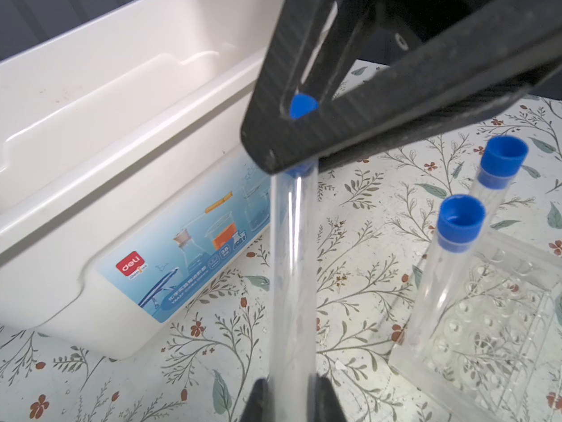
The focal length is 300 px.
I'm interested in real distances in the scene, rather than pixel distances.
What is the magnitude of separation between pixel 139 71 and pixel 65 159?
0.122 metres

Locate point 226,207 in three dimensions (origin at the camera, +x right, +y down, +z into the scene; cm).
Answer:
(-4.6, -0.2, 25.8)

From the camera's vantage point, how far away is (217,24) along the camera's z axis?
1.176 feet

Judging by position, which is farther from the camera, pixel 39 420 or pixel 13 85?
pixel 13 85

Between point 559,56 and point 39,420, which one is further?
point 39,420

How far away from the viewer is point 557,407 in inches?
7.63

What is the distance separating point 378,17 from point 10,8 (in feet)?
1.507

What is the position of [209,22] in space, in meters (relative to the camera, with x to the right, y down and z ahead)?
(-0.083, -0.207, 0.367)

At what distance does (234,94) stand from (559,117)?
0.408 meters

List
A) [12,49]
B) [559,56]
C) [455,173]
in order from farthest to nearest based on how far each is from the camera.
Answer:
[12,49]
[455,173]
[559,56]

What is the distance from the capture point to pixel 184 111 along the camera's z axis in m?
0.175

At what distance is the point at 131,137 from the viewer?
0.546 ft

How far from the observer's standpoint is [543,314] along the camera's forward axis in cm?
23.0

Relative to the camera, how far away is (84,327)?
0.690 feet

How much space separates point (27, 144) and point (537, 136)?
21.97 inches

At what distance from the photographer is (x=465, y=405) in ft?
0.661

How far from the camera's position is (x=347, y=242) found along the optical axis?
1.001 ft

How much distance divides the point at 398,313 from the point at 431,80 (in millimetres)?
230

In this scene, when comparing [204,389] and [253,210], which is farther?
[253,210]

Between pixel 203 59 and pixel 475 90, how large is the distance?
396mm

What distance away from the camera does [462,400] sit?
20.3 centimetres

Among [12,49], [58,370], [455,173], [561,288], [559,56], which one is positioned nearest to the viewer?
[559,56]

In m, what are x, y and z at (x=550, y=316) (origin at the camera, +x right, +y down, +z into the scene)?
(0.214, 0.079, 0.228)
